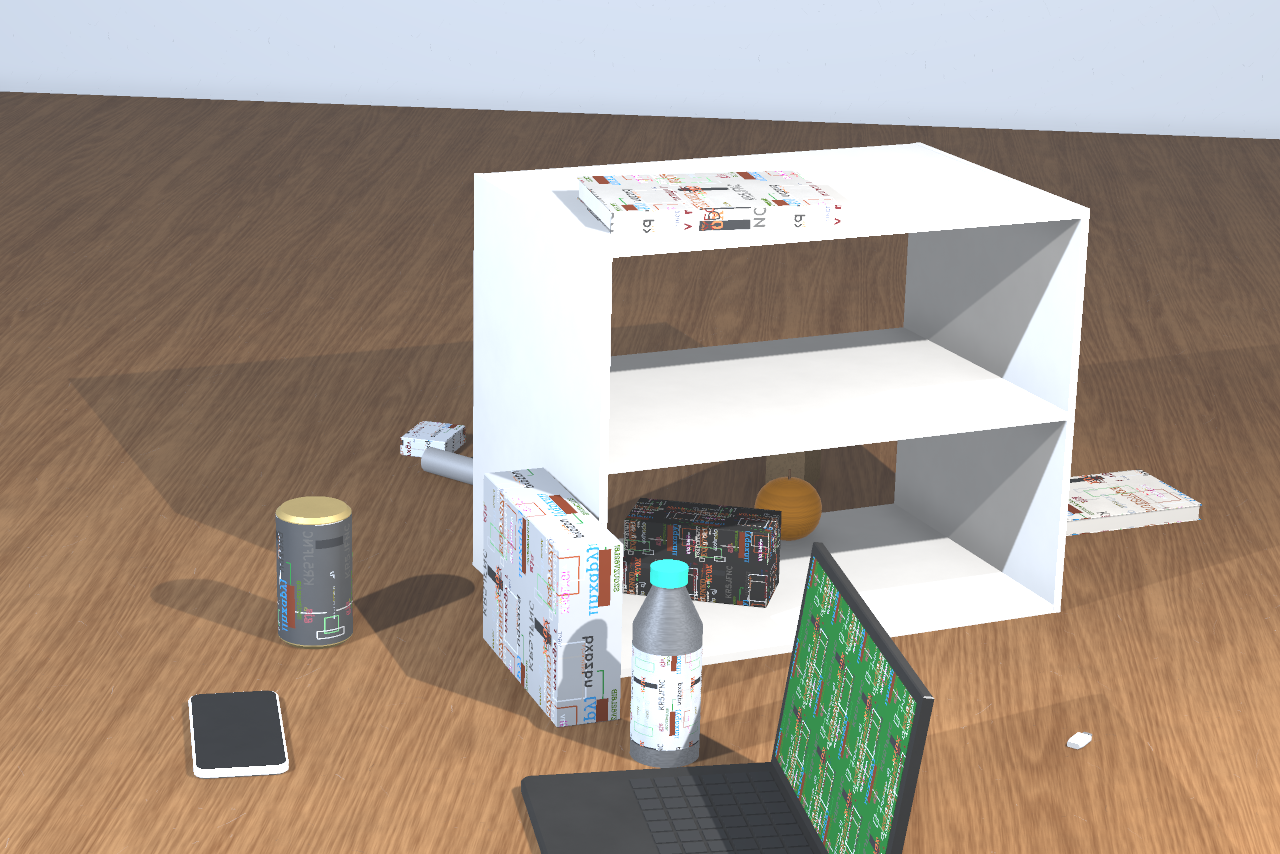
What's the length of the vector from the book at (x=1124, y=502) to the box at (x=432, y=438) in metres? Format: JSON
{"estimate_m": 0.73}
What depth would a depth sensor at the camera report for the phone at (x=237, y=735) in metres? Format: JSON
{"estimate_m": 2.16}
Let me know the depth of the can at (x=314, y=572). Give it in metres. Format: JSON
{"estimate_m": 2.33}
